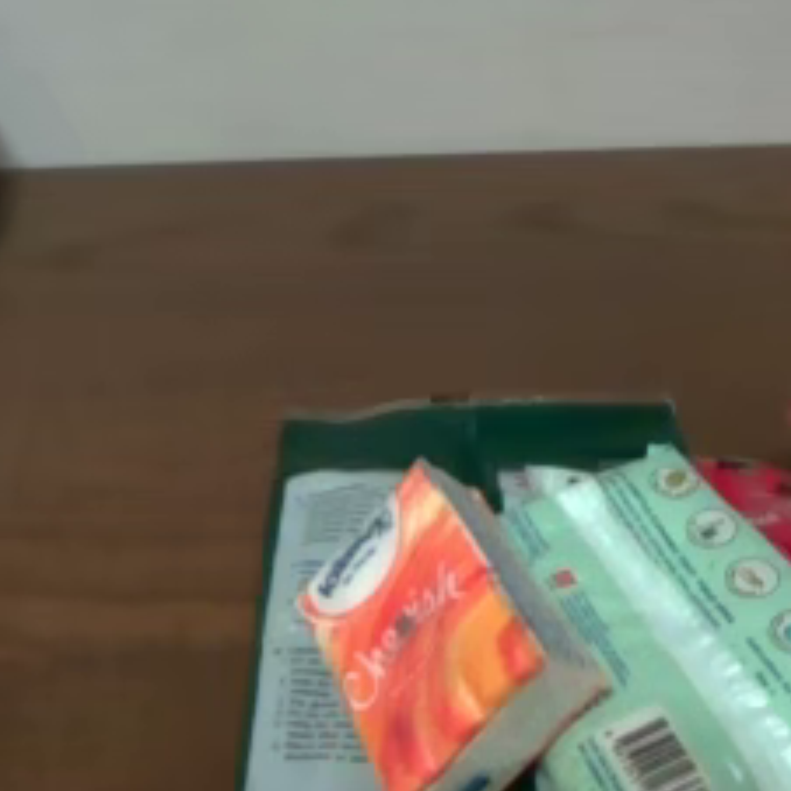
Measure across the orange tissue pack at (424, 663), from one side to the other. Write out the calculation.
True span ≈ 5.3 cm
Opposite edges: (358, 730), (519, 569)
Span in pixels = √((519 - 358)² + (730 - 569)²) = 228 px
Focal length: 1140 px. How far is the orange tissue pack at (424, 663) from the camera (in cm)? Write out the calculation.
Depth = focal length · true span / span in pixels = 1140 · 5.3 / 228 = 26.5 cm
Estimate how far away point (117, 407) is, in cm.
42.2
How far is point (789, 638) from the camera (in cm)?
26.1
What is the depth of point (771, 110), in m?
0.602
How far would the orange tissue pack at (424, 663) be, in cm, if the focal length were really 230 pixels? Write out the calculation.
Depth = focal length · true span / span in pixels = 230 · 5.3 / 228 = 5.3 cm
